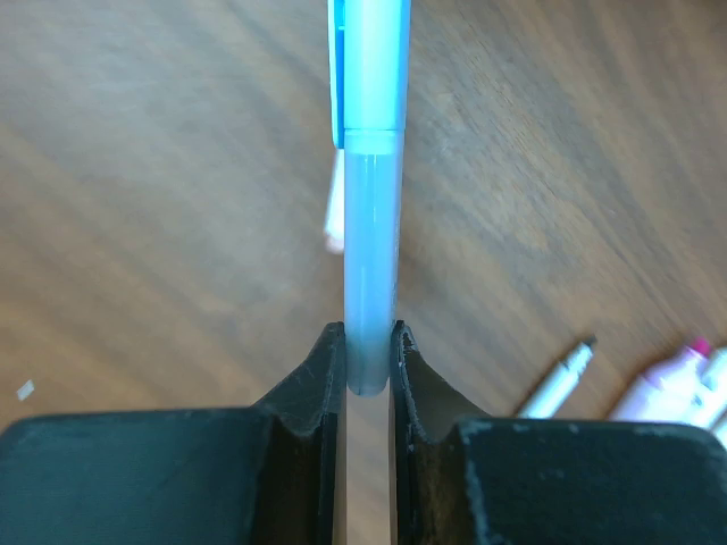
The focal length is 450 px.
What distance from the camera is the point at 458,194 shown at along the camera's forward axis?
0.550 feet

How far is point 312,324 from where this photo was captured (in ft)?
0.603

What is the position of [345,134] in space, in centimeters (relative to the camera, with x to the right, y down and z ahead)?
(-0.7, -3.7, 11.5)

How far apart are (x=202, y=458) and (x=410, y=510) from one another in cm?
4.5

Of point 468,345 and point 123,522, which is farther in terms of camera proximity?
point 468,345

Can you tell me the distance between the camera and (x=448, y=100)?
0.157 meters

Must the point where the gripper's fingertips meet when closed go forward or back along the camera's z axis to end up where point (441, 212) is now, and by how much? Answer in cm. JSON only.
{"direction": "forward", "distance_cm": 2.0}

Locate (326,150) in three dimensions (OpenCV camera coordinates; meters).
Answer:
(-0.017, -0.047, 0.162)

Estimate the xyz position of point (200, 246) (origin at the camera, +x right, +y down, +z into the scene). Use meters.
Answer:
(-0.067, -0.013, 0.173)

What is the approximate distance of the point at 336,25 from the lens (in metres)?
0.109

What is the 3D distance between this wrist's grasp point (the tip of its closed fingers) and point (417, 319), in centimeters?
3.9

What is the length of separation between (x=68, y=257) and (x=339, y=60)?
0.446ft

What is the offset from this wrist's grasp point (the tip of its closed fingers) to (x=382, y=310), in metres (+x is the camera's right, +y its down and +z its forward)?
(0.004, -0.009, -0.020)

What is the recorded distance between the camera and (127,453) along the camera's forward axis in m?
0.033

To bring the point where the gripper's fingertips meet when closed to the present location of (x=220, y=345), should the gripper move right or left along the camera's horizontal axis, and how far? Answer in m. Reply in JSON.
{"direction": "left", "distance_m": 0.062}

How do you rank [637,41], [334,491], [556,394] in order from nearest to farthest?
[334,491] → [637,41] → [556,394]

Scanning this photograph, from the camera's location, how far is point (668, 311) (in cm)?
18.3

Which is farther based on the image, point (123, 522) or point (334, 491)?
point (334, 491)

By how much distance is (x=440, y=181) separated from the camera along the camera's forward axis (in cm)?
16.6

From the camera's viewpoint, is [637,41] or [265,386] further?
[265,386]

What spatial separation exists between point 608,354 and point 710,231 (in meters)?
0.062

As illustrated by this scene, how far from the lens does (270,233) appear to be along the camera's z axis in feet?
0.564

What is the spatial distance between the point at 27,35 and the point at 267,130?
8.5cm

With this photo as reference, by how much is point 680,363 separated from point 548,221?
0.274 ft

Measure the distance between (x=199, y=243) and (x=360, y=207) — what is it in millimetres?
84

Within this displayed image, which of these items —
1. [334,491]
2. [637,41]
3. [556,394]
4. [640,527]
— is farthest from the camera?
[556,394]

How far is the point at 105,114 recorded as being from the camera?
0.517ft
